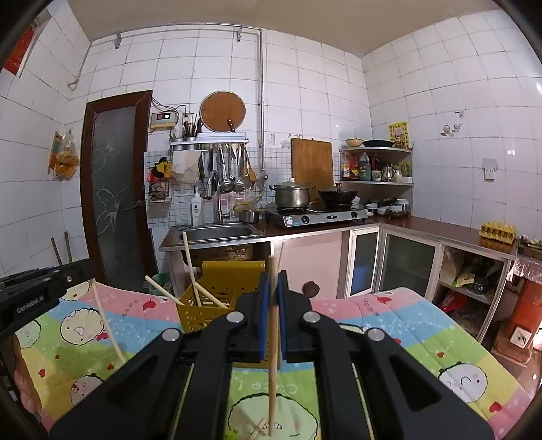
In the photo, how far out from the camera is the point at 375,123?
6.497 feet

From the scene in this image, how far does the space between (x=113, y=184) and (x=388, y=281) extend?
2.33 metres

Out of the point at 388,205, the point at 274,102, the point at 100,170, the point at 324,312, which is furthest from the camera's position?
the point at 388,205

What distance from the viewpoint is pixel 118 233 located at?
53.77 inches

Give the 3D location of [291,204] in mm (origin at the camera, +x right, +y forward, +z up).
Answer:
(132, 1390, 118)

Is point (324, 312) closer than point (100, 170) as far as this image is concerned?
Yes

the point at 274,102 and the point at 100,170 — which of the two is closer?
the point at 100,170

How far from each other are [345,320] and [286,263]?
2.998 feet

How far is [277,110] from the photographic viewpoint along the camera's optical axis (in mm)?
1647

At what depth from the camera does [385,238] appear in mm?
1437

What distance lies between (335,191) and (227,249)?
87.3 cm

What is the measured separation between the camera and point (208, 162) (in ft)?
4.84

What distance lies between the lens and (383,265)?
4.823ft

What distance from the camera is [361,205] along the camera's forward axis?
198.7 cm

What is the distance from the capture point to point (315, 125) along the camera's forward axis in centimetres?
179.8

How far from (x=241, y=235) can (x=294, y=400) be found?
3.382ft

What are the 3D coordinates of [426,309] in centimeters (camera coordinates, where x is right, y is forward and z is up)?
(35.0, 34.4, -19.7)

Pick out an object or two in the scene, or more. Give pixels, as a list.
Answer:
- egg carton [498,232]
- holder [220,295]
